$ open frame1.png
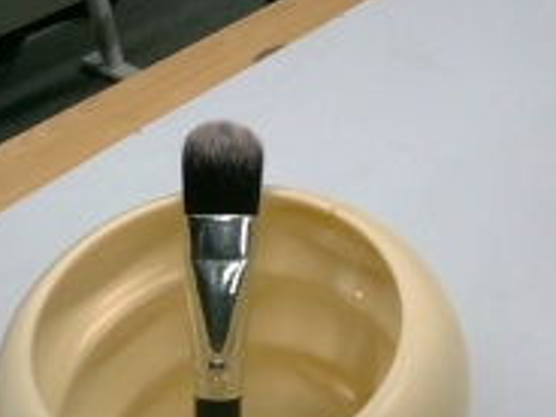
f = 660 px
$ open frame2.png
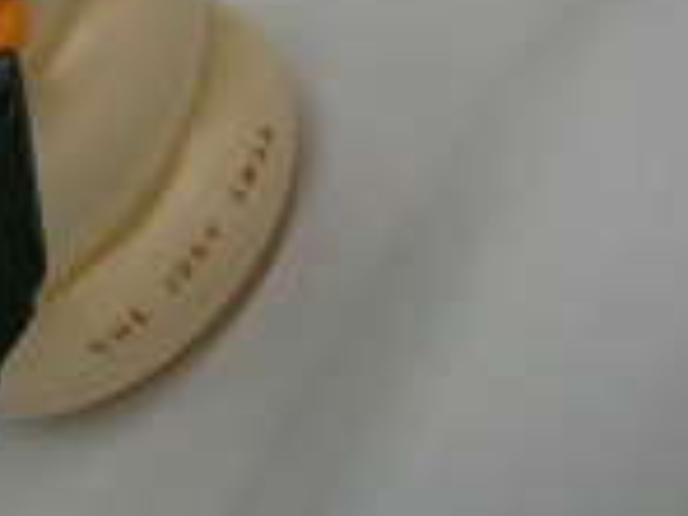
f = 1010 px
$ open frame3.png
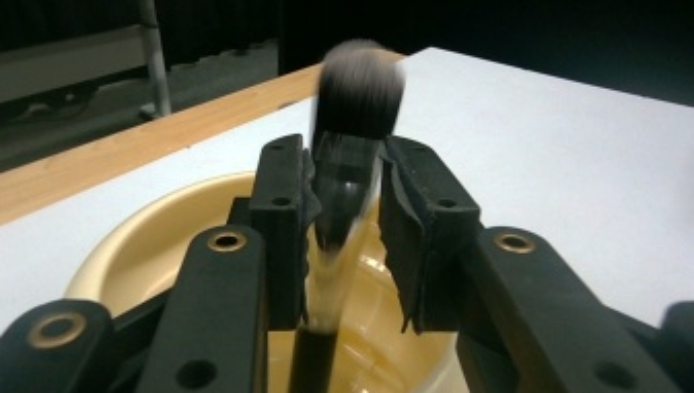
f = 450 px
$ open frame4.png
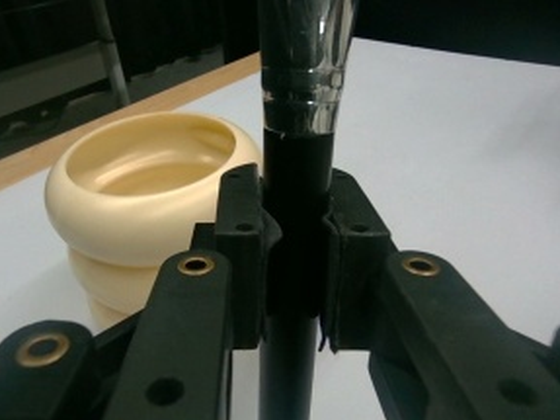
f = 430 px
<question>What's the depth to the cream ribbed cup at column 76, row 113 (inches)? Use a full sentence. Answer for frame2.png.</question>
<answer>Seen from the camera, the cream ribbed cup at column 76, row 113 lies at a depth of 6.4 in.</answer>
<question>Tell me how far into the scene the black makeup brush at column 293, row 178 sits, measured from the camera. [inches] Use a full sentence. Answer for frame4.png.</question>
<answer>The black makeup brush at column 293, row 178 appears at a camera distance of 3.6 in.</answer>
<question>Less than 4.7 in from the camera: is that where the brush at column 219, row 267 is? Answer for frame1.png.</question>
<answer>no</answer>
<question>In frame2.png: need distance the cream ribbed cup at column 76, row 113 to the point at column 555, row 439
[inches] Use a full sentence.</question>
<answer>In the real scene, the cream ribbed cup at column 76, row 113 and the point at column 555, row 439 are separated by 3.6 in, point to point.</answer>
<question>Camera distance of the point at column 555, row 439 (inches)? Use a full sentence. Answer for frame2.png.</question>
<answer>The depth of the point at column 555, row 439 is 6.1 in.</answer>
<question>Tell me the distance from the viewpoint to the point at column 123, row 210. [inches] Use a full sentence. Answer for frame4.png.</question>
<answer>The distance between the lens and the point at column 123, row 210 is 6.4 in.</answer>
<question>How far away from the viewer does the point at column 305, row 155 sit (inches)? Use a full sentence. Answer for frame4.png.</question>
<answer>The distance between the camera and the point at column 305, row 155 comes out to 3.5 in.</answer>
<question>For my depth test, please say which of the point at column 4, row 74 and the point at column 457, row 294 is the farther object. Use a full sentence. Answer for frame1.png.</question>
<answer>Out of the point at column 4, row 74 and the point at column 457, row 294, the one further from the camera is the point at column 4, row 74.</answer>
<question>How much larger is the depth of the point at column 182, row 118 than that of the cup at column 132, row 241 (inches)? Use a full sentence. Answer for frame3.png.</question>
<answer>From the viewpoint, the point at column 182, row 118 is farther than the cup at column 132, row 241 by approximately 12.4 in.</answer>
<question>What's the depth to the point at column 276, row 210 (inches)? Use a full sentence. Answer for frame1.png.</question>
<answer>Looking through the camera, the point at column 276, row 210 is about 6.8 in away.</answer>
